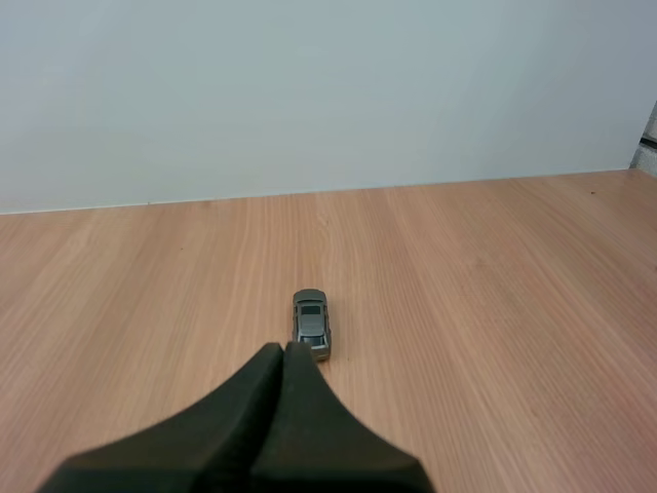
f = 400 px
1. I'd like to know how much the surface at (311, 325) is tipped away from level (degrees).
3°.
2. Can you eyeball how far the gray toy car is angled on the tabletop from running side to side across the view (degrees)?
84°.
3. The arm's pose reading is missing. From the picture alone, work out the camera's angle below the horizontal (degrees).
34°.
